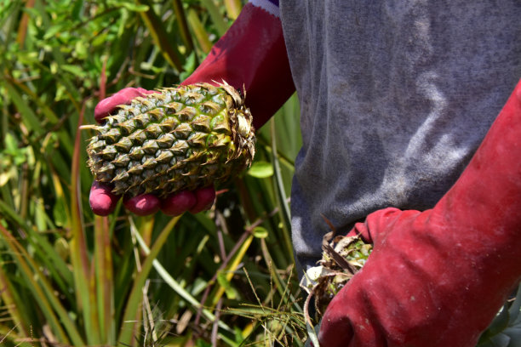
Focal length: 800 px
Give me the longest visible dimension of the small pineapple fruit at column 174, row 140.
Approximately 0.145 m

Grasp planning: width of the small pineapple fruit at column 174, row 140?
Approximately 0.089 m

